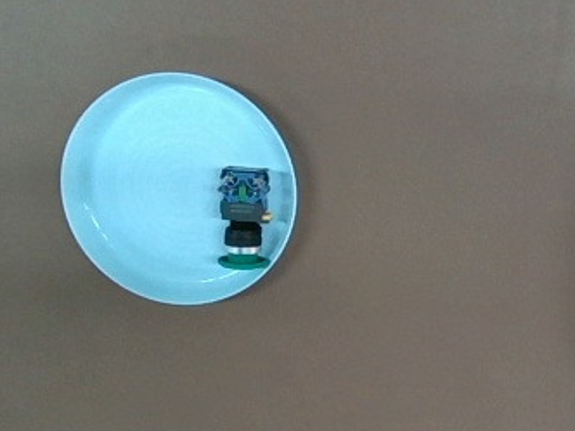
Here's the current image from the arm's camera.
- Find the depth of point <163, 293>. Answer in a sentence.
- In this image, the depth of point <163, 293> is roughly 566 mm.
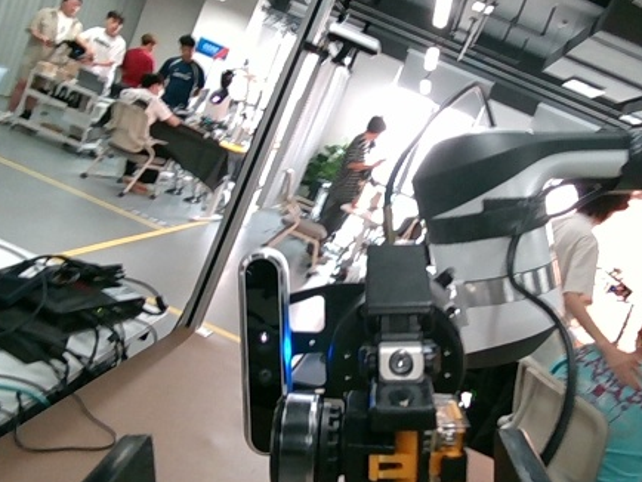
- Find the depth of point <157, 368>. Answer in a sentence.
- In this image, the depth of point <157, 368> is roughly 1103 mm.
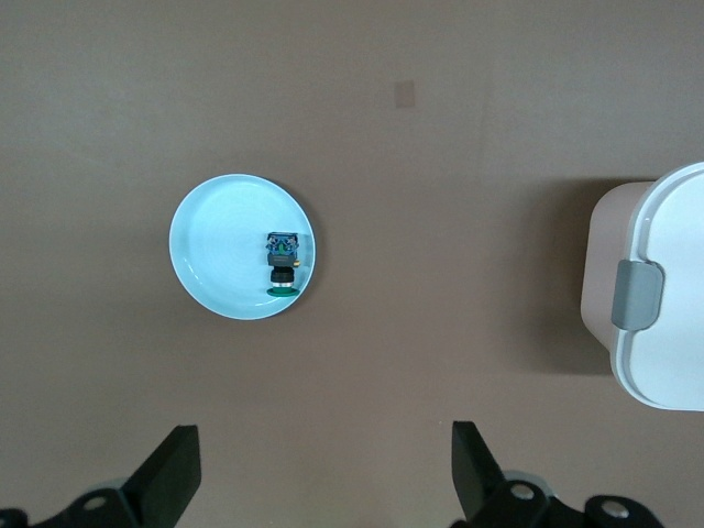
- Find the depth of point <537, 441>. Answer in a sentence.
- In this image, the depth of point <537, 441> is roughly 593 mm.
